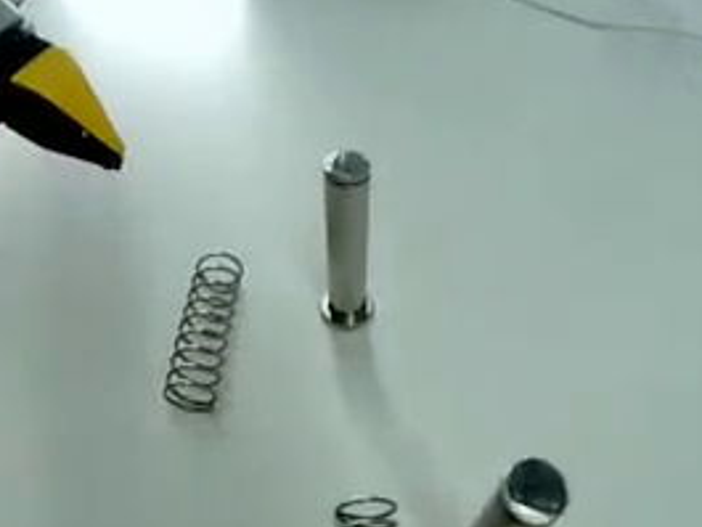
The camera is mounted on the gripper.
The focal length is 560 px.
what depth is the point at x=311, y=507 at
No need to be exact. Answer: About 0.13 metres.
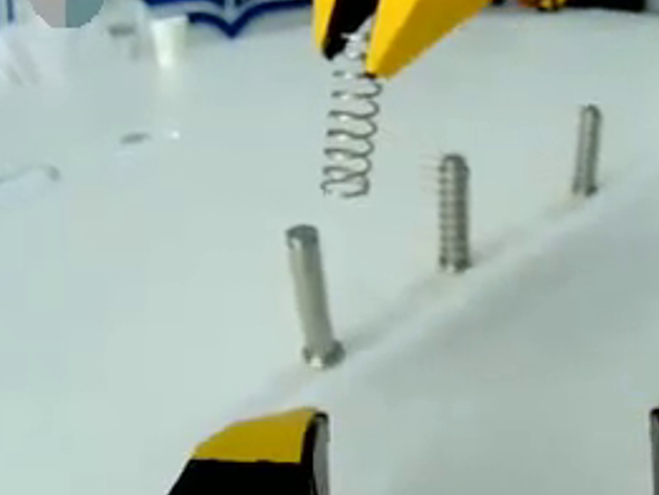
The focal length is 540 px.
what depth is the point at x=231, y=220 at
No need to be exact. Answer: About 0.33 metres.
